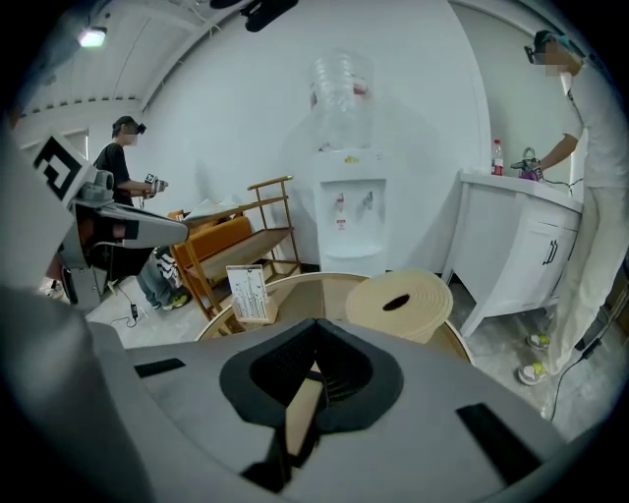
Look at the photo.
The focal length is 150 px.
**Question:** Find which of the spot at (246,309) and the spot at (442,292) lies farther from the camera. Answer in a sentence.
**Answer:** Between the spot at (246,309) and the spot at (442,292), the more distant from the lens is the spot at (246,309).

**Question:** Does the spot at (332,284) or the spot at (439,205) sit farther from the camera? Answer in a sentence.
**Answer:** Between the spot at (439,205) and the spot at (332,284), the one that lies farther from the camera is the spot at (439,205).

**Question:** Distance of the spot at (237,140) relative to the spot at (439,205)? Answer in a sentence.
**Answer:** A string stretched from the spot at (439,205) to the spot at (237,140) would measure 1556 millimetres.

**Question:** How far back from the spot at (331,153) is the spot at (237,140) along the optical axis? Answer in a sentence.
**Answer:** From the viewpoint, the spot at (237,140) is farther than the spot at (331,153) by approximately 516 millimetres.

**Question:** Next, the distance between the spot at (246,309) and the spot at (332,284). Answer in a sentence.
**Answer:** The vector from the spot at (246,309) to the spot at (332,284) has a length of 274 millimetres.

